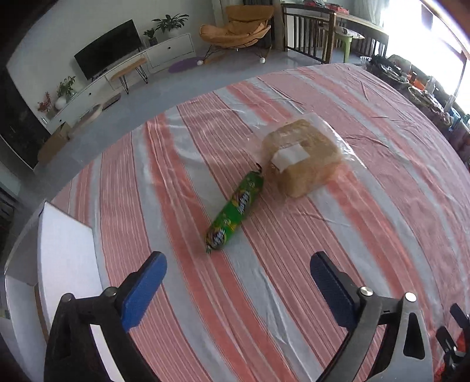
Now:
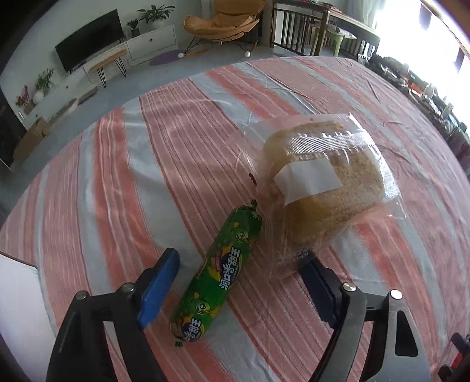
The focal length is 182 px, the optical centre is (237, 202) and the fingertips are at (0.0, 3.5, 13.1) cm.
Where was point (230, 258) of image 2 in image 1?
[244, 195]
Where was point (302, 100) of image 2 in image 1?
[297, 106]
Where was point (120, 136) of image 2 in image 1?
[166, 134]
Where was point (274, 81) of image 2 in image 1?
[277, 93]
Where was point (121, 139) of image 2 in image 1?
[168, 136]
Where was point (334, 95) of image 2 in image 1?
[323, 99]
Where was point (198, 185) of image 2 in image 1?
[226, 163]
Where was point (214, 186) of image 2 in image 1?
[235, 163]
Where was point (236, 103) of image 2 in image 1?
[249, 111]
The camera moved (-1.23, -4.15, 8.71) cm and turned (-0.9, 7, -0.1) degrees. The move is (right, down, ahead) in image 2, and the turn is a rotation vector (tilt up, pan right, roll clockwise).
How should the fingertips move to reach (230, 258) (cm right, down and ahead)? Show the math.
Same point in image 1: (244, 195)
Lens distortion: small
With the camera's turn undone = (244, 195) rotated by (0.9, -7, 0.1) degrees = (222, 192)
Disparity in y = 192 - 258 = -66 px
Pixels from centre = 192 - 202 = -10 px
Depth = (focal length * move down - pixels from centre * move ahead) / disparity = (182 * (-4.15) - (-10) * 8.71) / (-66) = (-755.3 - (-87.1)) / (-66) = -668.2 / (-66) = 10.1 cm
Right of the camera = (x - centre x) * depth / focal length = (230 - 237) * 10.1 / 182 = -0.4 cm
Down from the camera = (y - centre y) * depth / focal length = (258 - 202) * 10.1 / 182 = 3.1 cm
From the fingertips = (right, down, depth) - fingertips = (-0.4, 3.1, 10.1) - (0.0, 3.5, 13.1) = (-0.4, -0.4, -3.0) cm
Between the fingers? maybe
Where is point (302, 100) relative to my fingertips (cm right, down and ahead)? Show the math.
Same point in image 1: (297, 106)
Lens distortion: large, but it mostly cancels out here
With the camera's turn undone = (297, 106) rotated by (0.9, -7, 0.1) degrees = (274, 106)
Disparity in x = 274 - 302 = -28 px
Pixels from centre = 274 - 237 = 37 px
Depth = (focal length * move right - pixels from centre * move ahead) / disparity = (182 * (-1.23) - 37 * 8.71) / (-28) = (-223.86 - 322.27) / (-28) = -546.13 / (-28) = 19.5 cm
Right of the camera ≈ 8.3 cm
Down from the camera ≈ -13.0 cm
From the fingertips = (right, down, depth) - fingertips = (8.3, -13.0, 19.5) - (0.0, 3.5, 13.1) = (8.3, -16.5, 6.4) cm
Between the fingers? no
